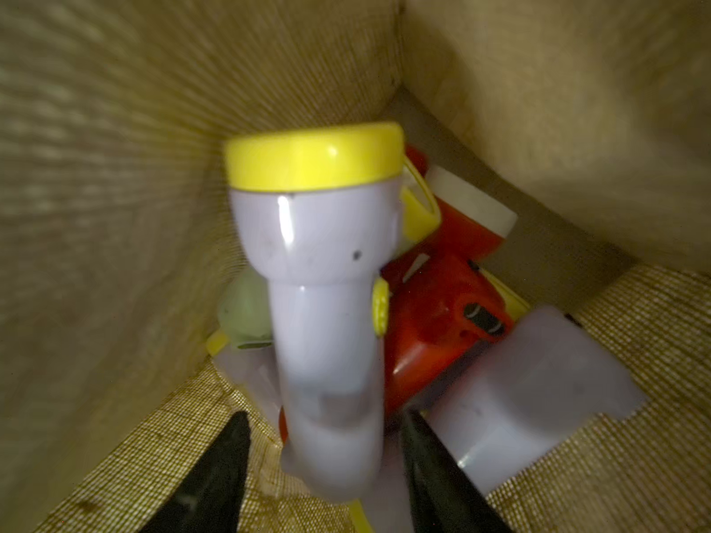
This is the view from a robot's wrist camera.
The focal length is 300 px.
the spot at pixel (551, 374) depth estimate (cm) = 10.9
measured depth of the spot at pixel (415, 423) (cm) = 9.1
straight-line distance the spot at pixel (551, 374) to the spot at pixel (415, 423) (cm) = 5.3
the spot at pixel (434, 351) depth from viewpoint (cm) = 11.8
farther target (the spot at pixel (613, 364), the spot at pixel (348, 169)) = spot at pixel (613, 364)
the spot at pixel (494, 306) depth value (cm) = 11.5
distance from camera to the spot at pixel (122, 502) (cm) = 12.4
